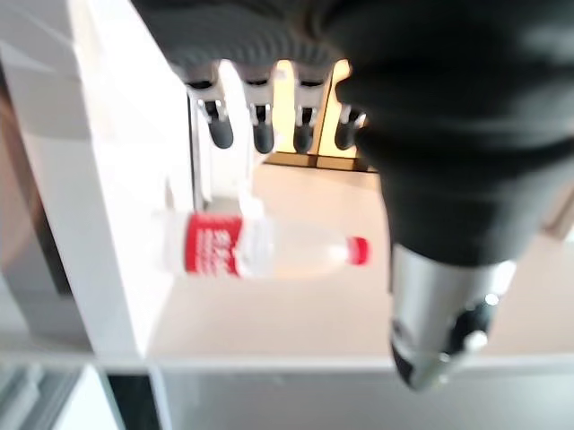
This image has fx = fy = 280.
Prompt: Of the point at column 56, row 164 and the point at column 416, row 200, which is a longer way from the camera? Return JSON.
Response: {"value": "point at column 56, row 164"}

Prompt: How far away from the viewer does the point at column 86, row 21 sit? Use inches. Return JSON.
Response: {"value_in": 6.0}

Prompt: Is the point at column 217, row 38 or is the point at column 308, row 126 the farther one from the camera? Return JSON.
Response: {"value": "point at column 308, row 126"}

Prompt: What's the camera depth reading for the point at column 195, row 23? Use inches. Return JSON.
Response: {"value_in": 2.6}

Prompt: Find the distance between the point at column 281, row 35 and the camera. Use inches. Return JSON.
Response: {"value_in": 2.6}

